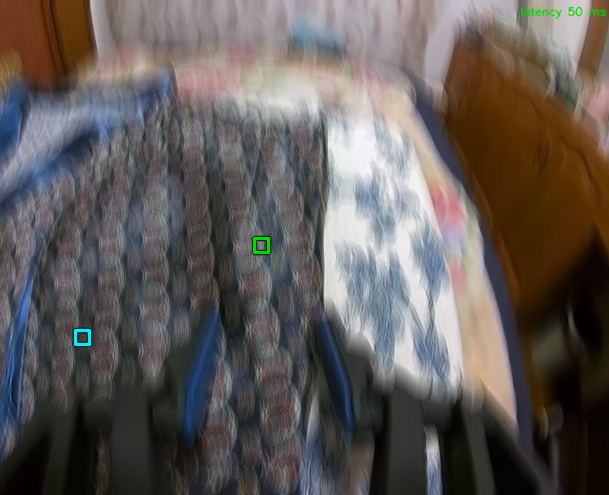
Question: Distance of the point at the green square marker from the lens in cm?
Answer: 14

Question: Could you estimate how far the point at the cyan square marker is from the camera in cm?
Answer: 10

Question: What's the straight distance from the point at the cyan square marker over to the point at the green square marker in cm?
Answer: 9

